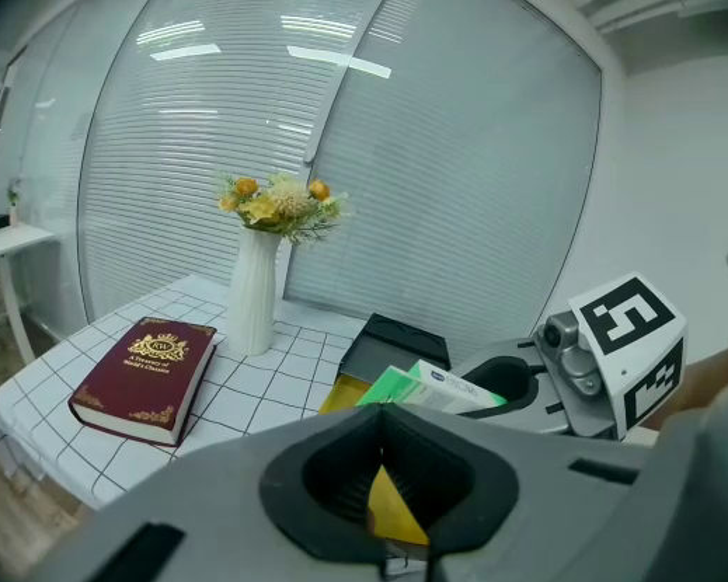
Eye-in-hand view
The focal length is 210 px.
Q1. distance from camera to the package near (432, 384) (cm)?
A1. About 12.7 cm.

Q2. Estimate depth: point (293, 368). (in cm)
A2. Somewhere near 39.0 cm.

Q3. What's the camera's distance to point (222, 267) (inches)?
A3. It's about 25.3 in away.

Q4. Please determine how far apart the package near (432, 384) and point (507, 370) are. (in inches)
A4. Around 3.3 in, point to point.

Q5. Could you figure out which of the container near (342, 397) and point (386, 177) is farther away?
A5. Looks like point (386, 177).

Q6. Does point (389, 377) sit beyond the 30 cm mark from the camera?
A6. No.

